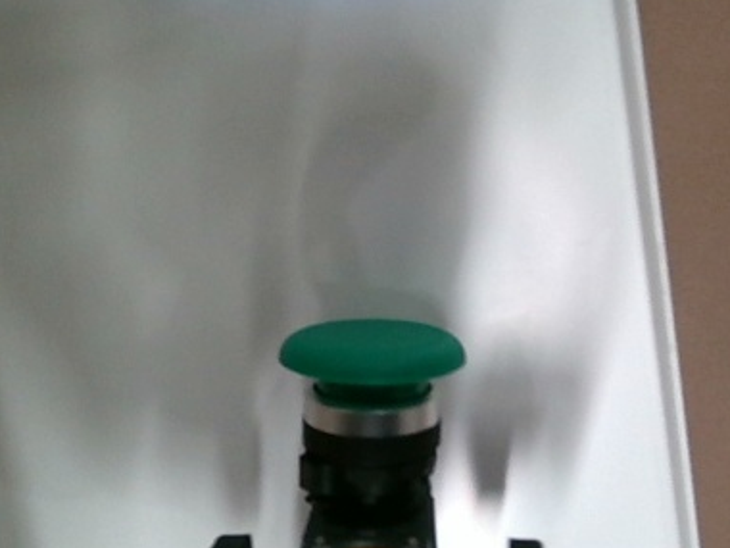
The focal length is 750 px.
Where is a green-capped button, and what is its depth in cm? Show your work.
Position in the image: (365, 362)
Edges: (283, 363), (462, 363)
Span in the image = 462 - 283 = 179 px
Actual span ≈ 3.7 cm
Distance from the camera = focal length * actual span / span in the image = 750 * 3.7 / 179 = 15.5 cm
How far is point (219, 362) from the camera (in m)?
0.175
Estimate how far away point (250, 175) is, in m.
0.167
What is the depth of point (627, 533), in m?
0.189
